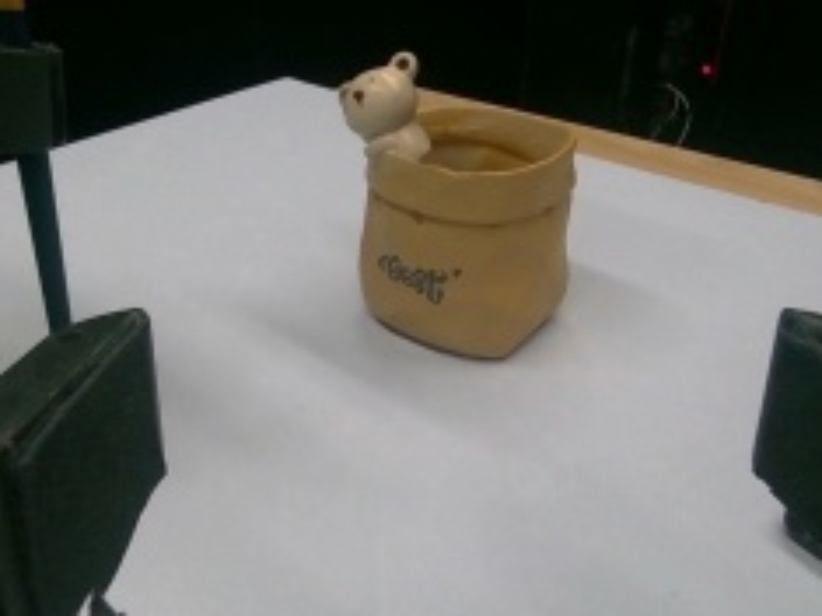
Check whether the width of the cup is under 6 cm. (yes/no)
no

